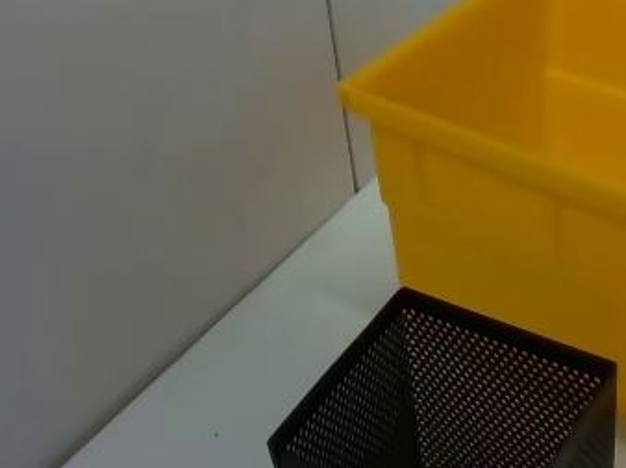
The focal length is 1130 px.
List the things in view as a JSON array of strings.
["yellow plastic bin", "black mesh container", "white surface", "pale wall or panel"]
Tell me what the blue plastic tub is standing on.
The tub is yellow, not blue; it's on a white surface.
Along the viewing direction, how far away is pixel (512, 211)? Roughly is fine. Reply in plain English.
Depth: 41 centimetres.
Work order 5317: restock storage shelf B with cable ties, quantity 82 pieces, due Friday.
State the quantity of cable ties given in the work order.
82 pieces
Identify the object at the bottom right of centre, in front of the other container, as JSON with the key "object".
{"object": "black mesh container"}
